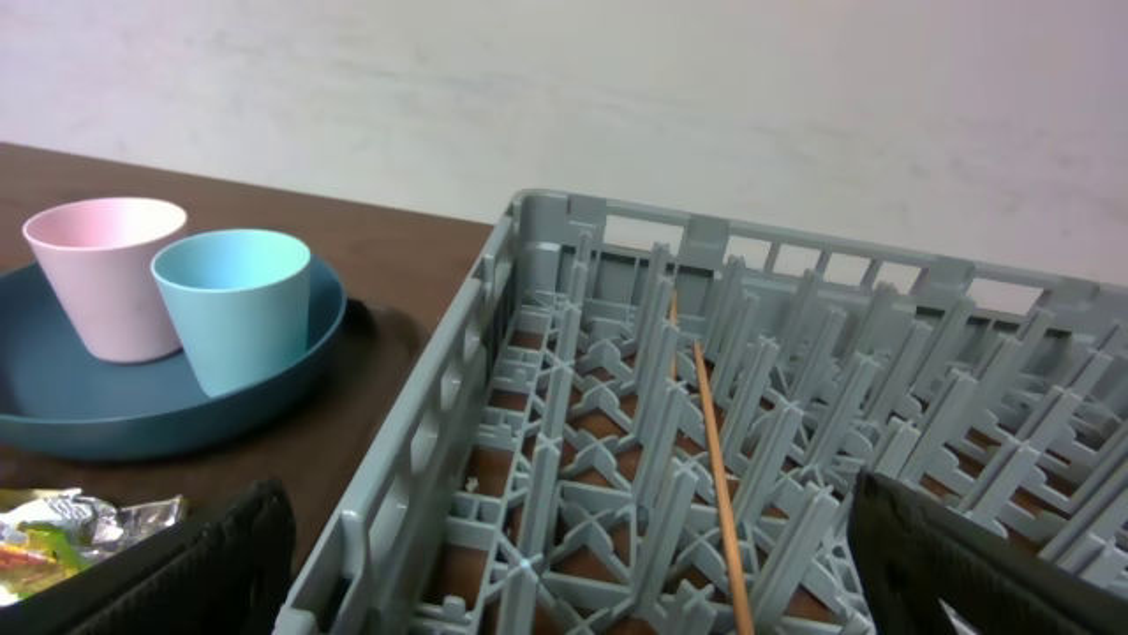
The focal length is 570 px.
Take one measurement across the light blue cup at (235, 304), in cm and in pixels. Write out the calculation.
True size ≈ 6.9 cm
Endpoints: (176, 327), (307, 277)
Size in the image = √((307 − 176)² + (327 − 277)²) = 140 px
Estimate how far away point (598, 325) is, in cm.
44.1
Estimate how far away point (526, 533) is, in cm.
25.0
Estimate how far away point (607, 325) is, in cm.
44.3
